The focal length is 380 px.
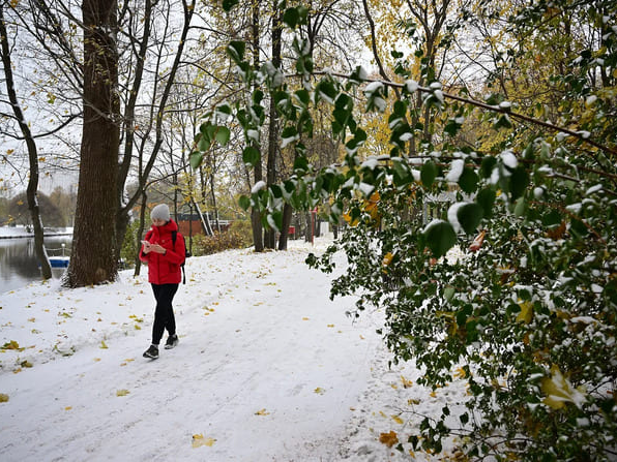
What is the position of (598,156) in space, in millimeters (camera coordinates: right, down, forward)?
(1343, -345, 1733)

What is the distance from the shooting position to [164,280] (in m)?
4.90

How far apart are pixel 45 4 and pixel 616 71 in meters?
9.46

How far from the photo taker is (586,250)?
1847 mm

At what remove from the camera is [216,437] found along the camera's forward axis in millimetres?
3046

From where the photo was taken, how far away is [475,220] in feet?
3.38

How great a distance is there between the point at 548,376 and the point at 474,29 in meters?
11.6

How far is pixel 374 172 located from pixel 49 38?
10.9 meters

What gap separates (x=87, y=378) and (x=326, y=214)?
3869 millimetres

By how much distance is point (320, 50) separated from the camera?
14478 millimetres

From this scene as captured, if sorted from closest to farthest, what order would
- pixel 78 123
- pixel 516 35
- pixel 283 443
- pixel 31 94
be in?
pixel 283 443
pixel 516 35
pixel 31 94
pixel 78 123

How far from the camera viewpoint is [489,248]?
223 cm

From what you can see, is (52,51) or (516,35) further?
(52,51)

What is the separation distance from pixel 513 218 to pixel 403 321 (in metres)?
0.97

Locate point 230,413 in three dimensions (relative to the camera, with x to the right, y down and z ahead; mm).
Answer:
(-694, 1634, 3407)

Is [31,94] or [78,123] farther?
[78,123]

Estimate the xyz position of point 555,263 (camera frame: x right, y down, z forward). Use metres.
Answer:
(0.88, 0.11, 1.34)

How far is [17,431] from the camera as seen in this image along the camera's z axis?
10.3ft

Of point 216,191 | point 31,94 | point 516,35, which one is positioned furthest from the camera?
point 216,191

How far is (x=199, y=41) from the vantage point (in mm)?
9099

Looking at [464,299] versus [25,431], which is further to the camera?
[25,431]

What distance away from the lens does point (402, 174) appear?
1139 mm

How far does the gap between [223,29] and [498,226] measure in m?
10.8
